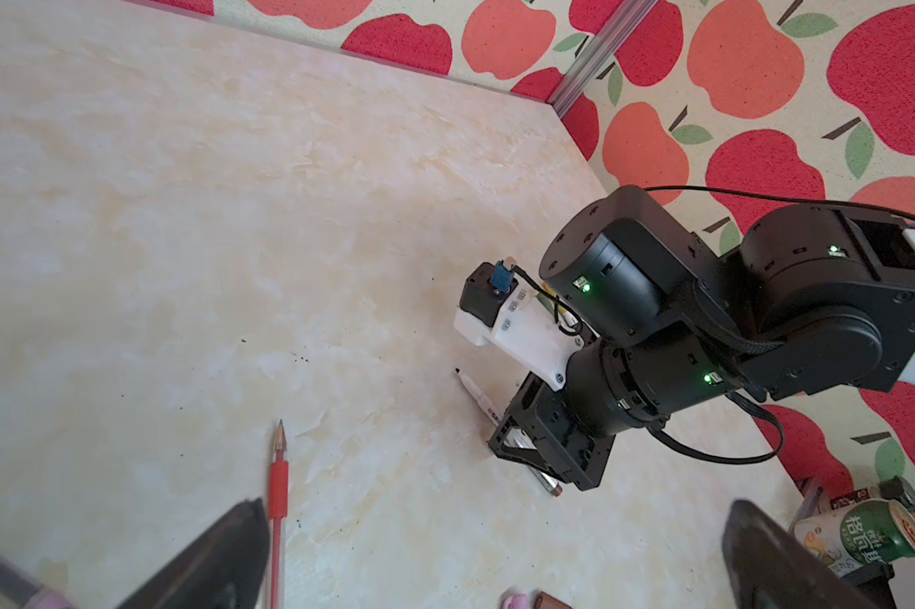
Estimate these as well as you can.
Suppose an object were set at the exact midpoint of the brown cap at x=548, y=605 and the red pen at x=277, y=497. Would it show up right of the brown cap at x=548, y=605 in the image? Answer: no
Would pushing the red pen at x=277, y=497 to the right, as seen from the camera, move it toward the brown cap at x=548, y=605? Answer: yes
